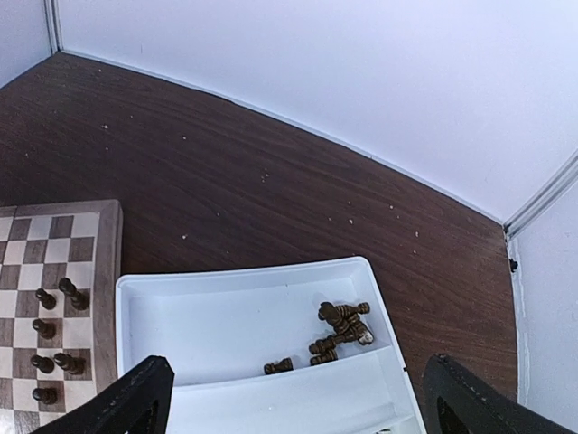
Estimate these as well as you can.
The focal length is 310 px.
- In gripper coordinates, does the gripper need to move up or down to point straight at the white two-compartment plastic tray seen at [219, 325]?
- Down.
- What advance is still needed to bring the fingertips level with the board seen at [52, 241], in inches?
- About 6.5in.
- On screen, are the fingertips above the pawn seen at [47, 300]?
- No.
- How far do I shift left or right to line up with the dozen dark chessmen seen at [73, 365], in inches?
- 7.6in left.
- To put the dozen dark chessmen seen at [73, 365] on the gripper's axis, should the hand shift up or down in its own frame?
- Down.
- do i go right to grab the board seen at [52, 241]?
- No.
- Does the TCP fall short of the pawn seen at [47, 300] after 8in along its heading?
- No.
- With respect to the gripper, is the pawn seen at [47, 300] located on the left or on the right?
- Left.
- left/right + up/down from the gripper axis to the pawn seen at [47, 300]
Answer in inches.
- 9.4in left, then 3.0in down.
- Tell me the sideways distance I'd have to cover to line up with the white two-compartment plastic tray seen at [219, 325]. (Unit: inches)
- 3.1in left.
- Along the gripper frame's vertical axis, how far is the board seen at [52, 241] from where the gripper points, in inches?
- 1.9in down.
